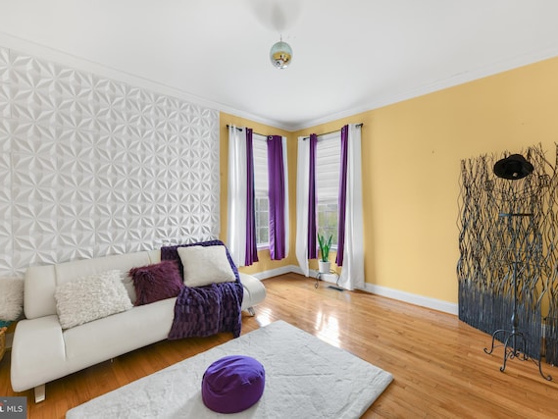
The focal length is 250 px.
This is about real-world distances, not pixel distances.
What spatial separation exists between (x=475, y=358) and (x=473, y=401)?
62 centimetres

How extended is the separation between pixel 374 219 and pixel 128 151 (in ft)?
11.2

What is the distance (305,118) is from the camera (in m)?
4.42

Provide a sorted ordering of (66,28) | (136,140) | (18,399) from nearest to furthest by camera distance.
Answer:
(18,399) < (66,28) < (136,140)

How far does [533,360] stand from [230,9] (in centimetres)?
382

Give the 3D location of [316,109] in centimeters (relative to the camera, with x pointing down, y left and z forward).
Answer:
(-158, -58, 401)

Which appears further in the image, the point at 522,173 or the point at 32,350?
the point at 522,173

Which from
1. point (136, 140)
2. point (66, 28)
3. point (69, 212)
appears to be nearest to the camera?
point (66, 28)

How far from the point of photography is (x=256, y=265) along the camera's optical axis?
14.5 ft

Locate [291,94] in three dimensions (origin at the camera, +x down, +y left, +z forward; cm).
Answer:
(-156, -17, 346)

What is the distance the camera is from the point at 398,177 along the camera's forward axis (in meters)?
3.55

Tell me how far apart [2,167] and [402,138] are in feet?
14.5

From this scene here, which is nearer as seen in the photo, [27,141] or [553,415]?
[553,415]

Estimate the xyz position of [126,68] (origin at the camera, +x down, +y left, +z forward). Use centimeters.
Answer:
(-157, 169, 277)

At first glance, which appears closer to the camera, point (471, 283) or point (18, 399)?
point (18, 399)

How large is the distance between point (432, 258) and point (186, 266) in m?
3.04

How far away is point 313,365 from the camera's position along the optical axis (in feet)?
6.97

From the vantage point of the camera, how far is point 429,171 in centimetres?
328

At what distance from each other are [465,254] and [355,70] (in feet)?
7.91

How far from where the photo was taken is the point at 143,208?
3057 millimetres

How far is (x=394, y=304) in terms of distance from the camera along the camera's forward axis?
3417 millimetres

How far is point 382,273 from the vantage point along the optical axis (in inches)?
147

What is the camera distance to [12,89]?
2269 mm
